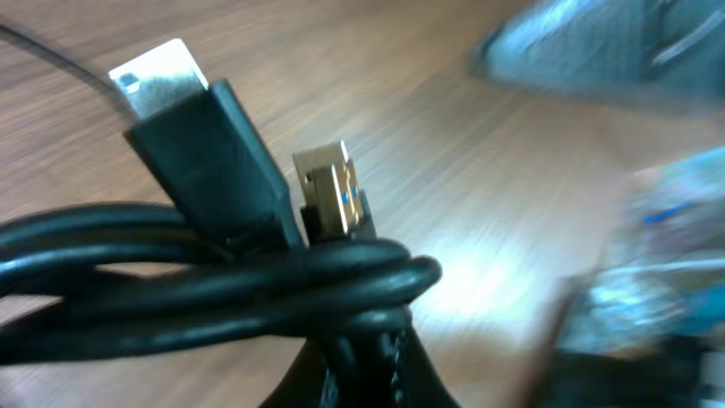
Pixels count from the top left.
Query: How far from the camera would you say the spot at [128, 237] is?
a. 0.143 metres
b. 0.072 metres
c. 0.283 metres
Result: b. 0.072 metres
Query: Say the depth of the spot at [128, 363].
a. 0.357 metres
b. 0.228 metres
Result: b. 0.228 metres
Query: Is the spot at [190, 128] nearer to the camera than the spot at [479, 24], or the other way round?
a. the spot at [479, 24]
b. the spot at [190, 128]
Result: b. the spot at [190, 128]
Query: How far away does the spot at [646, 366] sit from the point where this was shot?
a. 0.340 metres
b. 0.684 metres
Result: a. 0.340 metres
